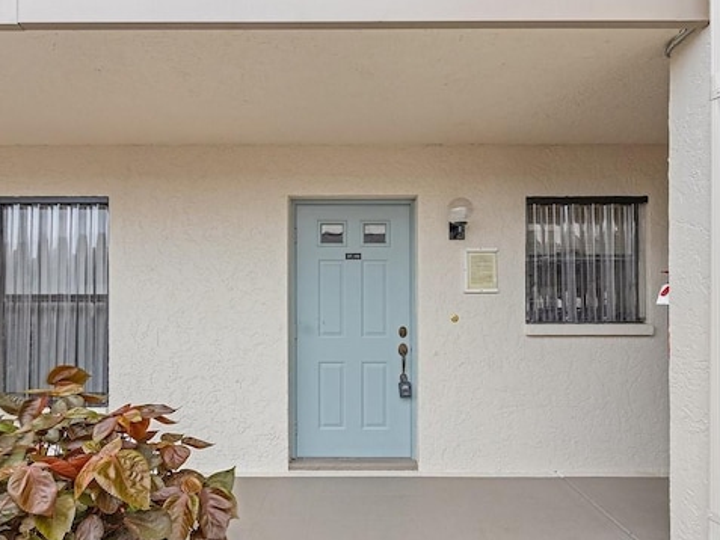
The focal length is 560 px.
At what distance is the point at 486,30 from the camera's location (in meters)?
2.65

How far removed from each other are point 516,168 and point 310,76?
2028mm

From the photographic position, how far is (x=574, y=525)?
332cm

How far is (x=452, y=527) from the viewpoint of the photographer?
328 cm

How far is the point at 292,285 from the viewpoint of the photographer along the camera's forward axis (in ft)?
14.7

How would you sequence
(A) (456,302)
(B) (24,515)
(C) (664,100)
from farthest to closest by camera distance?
(A) (456,302)
(C) (664,100)
(B) (24,515)

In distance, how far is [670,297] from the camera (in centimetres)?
287

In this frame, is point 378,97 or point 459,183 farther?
point 459,183

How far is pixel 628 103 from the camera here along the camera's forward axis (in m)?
3.53

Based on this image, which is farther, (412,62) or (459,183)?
(459,183)

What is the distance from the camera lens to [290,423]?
438 cm

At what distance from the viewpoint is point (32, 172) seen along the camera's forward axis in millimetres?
4398

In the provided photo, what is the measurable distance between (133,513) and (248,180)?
294cm

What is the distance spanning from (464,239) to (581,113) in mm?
1218

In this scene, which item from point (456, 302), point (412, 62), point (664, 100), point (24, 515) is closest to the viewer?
point (24, 515)

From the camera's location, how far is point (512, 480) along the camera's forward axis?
4.15 m

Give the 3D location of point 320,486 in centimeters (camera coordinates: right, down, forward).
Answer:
(-28, 156, 400)

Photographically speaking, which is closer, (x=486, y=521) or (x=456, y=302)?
(x=486, y=521)

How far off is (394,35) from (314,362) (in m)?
2.66

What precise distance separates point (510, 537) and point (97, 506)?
230cm

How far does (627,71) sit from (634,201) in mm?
1640

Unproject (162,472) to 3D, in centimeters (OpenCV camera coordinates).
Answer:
(-74, 76, 208)

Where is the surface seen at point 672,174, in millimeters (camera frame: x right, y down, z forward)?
(1602, -490, 2872)
